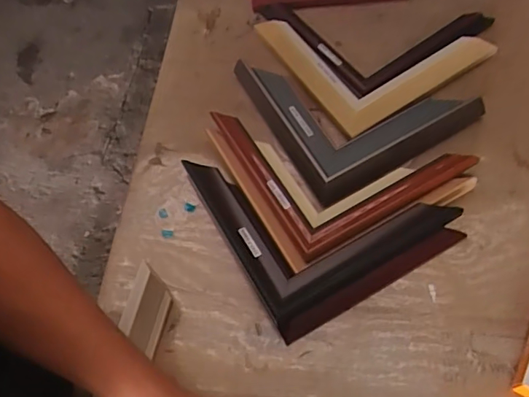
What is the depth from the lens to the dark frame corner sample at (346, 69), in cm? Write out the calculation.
Edges: (255, 9), (495, 19)
Physical size across the view ≈ 27.6 cm
Size in the image = √((495 − 255)² + (19 − 9)²) = 240 px
Focal length ≈ 500 px
Distance = focal length × physical size ÷ size in the image = 500 × 27.6 ÷ 240 = 57.5 cm
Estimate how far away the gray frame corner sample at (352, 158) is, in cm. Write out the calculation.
Edges: (234, 72), (485, 112)
Physical size across the view ≈ 28.3 cm
Size in the image = √((485 − 234)² + (112 − 72)²) = 254 px
Distance = focal length × physical size ÷ size in the image = 500 × 28.3 ÷ 254 = 55.7 cm
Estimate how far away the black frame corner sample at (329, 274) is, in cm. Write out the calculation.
Edges: (273, 321), (462, 208)
Physical size across the view ≈ 21.8 cm
Size in the image = √((462 − 273)² + (321 − 208)²) = 220 px
Distance = focal length × physical size ÷ size in the image = 500 × 21.8 ÷ 220 = 49.5 cm
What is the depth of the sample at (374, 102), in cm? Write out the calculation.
Edges: (254, 29), (498, 48)
Physical size across the view ≈ 28.6 cm
Size in the image = √((498 − 254)² + (48 − 29)²) = 245 px
Distance = focal length × physical size ÷ size in the image = 500 × 28.6 ÷ 245 = 58.4 cm
